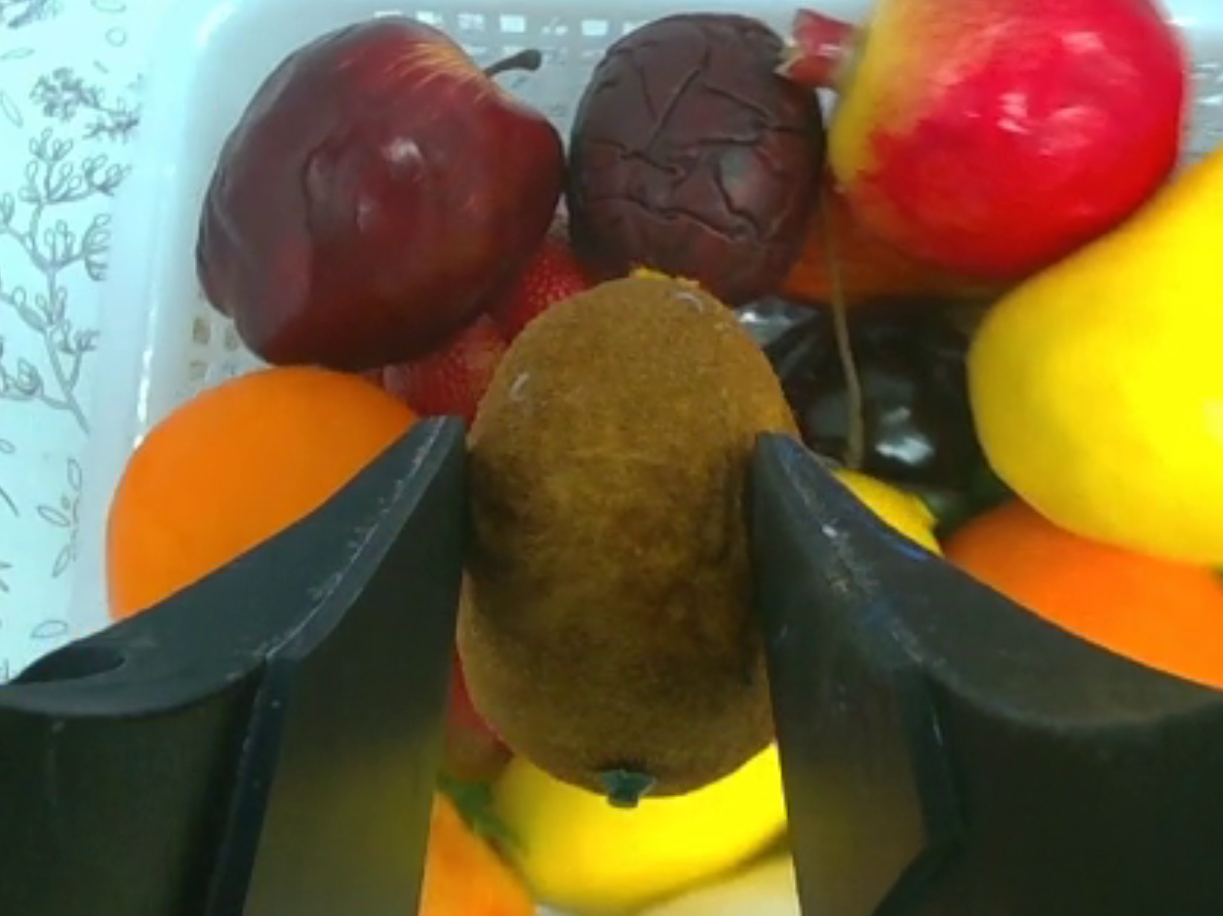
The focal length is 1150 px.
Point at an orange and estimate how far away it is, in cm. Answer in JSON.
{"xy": [267, 443], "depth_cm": 22.4}
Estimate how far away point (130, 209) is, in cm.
26.8
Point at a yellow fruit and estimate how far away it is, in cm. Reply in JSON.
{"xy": [1177, 384], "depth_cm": 20.1}
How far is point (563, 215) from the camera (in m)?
0.291
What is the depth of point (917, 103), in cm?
22.7
